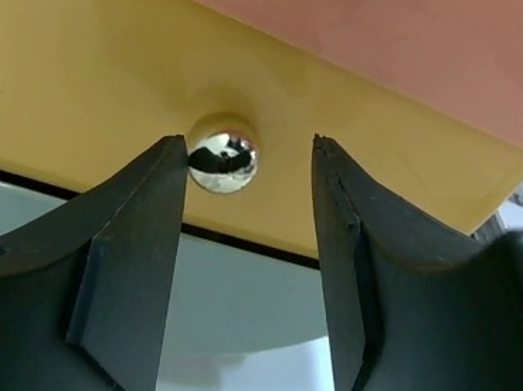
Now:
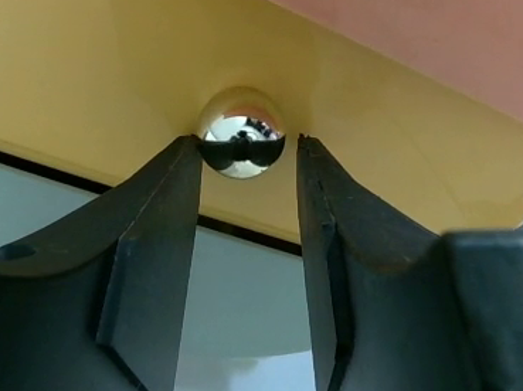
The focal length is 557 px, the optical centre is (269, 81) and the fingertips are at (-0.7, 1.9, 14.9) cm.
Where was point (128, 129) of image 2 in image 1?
[123, 147]
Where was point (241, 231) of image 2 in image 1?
[227, 239]
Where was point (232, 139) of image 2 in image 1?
[216, 156]
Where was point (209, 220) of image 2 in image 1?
[194, 228]
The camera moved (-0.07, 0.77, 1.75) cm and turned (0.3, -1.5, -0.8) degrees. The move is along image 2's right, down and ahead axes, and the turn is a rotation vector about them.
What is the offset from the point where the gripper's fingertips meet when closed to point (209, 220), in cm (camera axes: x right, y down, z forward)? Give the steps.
Match in image 1: (194, 228)
Lens distortion: small
With the camera's turn undone = (194, 228) rotated by (-0.3, 1.5, 0.8) degrees = (207, 230)
Disparity in y = 230 - 220 = 10 px
Pixels from centre = 230 - 81 = 149 px
Depth = (focal length * move down - pixels from centre * move ahead) / disparity = (557 * 0.77 - 149 * 1.75) / 10 = (428.89 - 260.75) / 10 = 168.14 / 10 = 16.8 cm
Right of the camera = (x - centre x) * depth / focal length = (209 - 269) * 16.8 / 557 = -1.8 cm
Down from the camera = (y - centre y) * depth / focal length = (220 - 81) * 16.8 / 557 = 4.2 cm
From the fingertips = (right, down, depth) - fingertips = (-1.8, 4.2, 16.8) - (-0.7, 1.9, 14.9) = (-1.1, 2.3, 1.9) cm
If I closed now, would that point be between the fingertips? no
